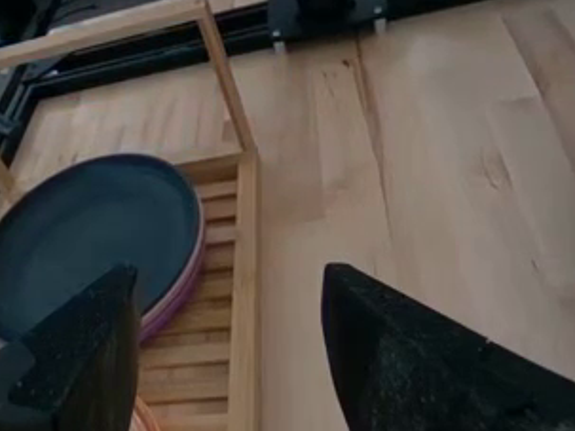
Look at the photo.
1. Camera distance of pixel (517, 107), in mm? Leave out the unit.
544
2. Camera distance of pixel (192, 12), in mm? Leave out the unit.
447
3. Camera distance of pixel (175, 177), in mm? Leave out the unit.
486
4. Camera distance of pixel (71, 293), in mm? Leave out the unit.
463
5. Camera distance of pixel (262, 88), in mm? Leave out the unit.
641
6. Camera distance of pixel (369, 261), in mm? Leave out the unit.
465
